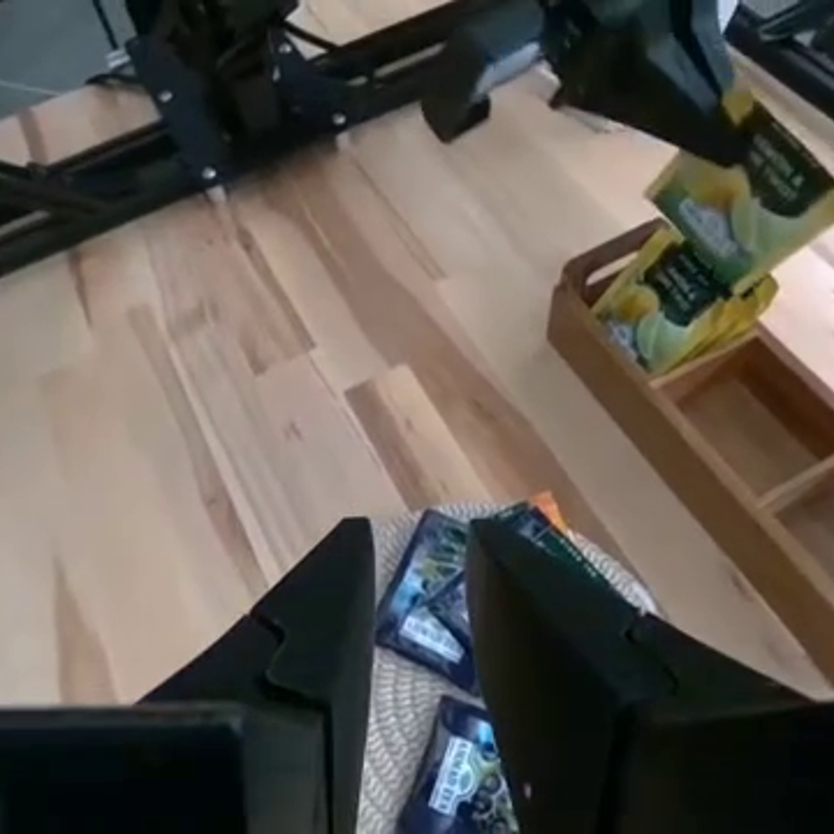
Operator: Find: distance between gripper tips and the yellow-green sachet @ (744, 191). Reply in plain English.
Robot: 272 mm in a straight line.
